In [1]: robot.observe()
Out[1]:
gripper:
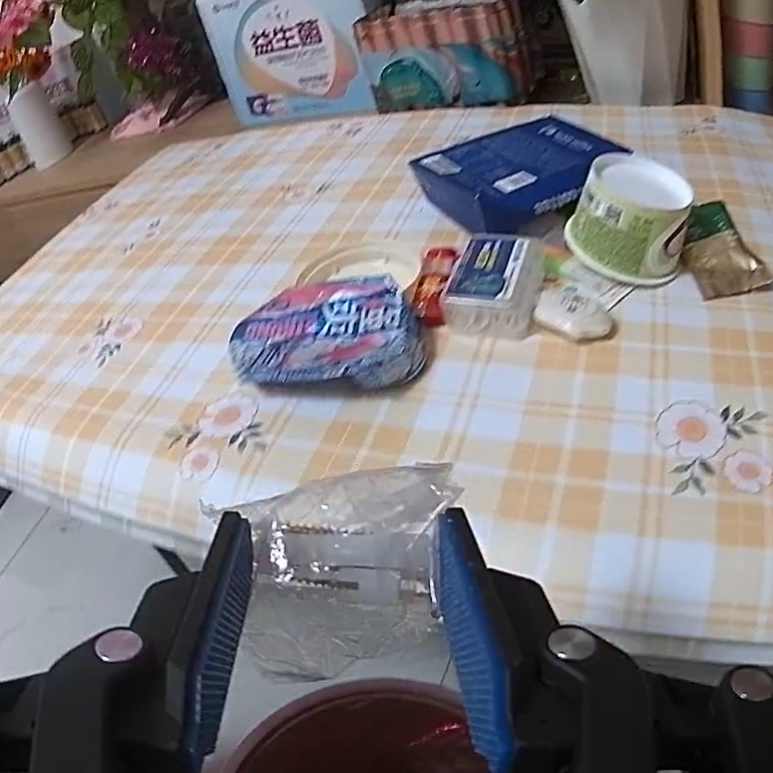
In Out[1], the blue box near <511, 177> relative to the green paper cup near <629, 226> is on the left.
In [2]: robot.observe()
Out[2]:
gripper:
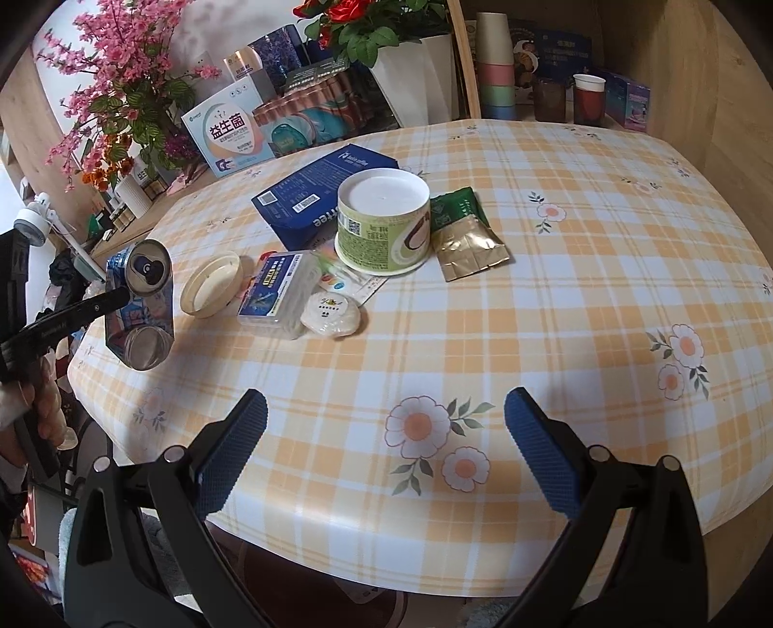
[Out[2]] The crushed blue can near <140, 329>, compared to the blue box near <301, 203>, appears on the left side in the image.
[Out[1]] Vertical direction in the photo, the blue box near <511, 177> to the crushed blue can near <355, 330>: down.
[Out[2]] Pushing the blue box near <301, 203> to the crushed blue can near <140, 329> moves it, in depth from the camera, closer
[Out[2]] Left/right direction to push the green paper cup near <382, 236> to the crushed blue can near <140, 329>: left.
